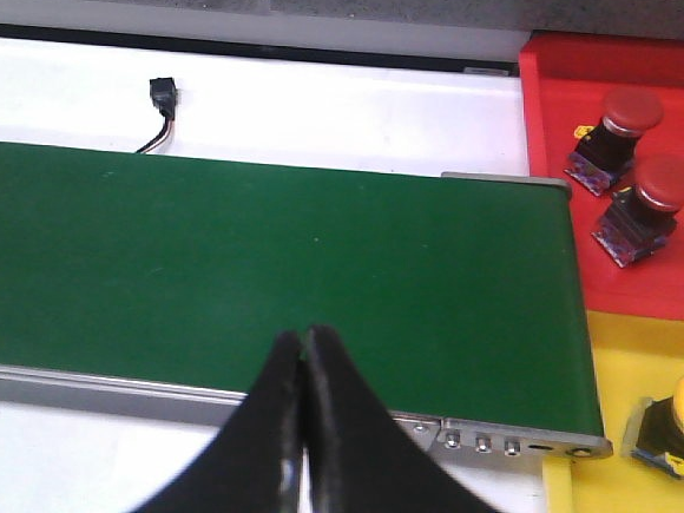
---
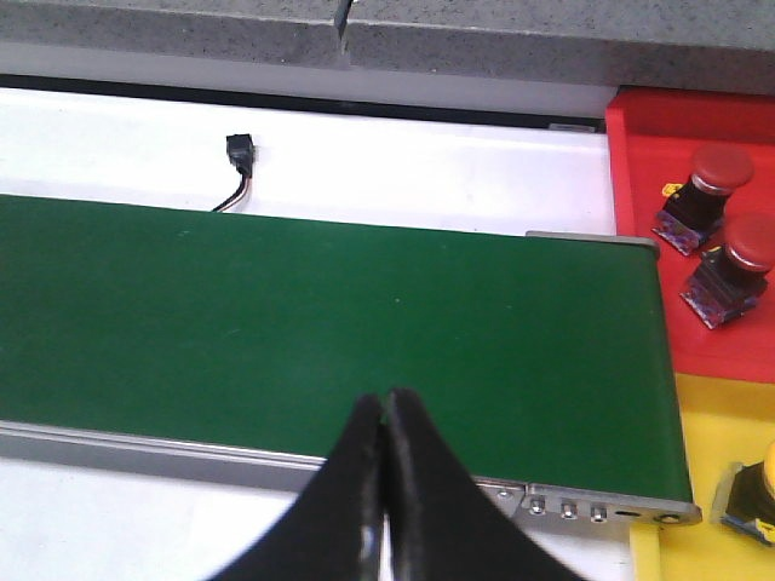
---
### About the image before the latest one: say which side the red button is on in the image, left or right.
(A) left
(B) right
B

